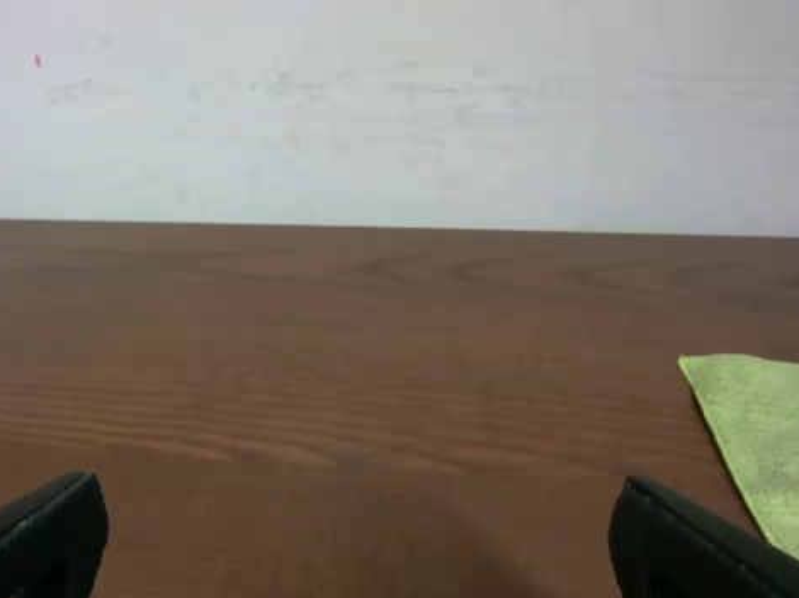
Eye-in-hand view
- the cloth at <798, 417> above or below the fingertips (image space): above
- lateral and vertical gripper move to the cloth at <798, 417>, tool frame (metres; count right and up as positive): [0.285, -0.146]
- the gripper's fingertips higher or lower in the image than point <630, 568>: higher
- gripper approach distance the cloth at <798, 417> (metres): 0.214
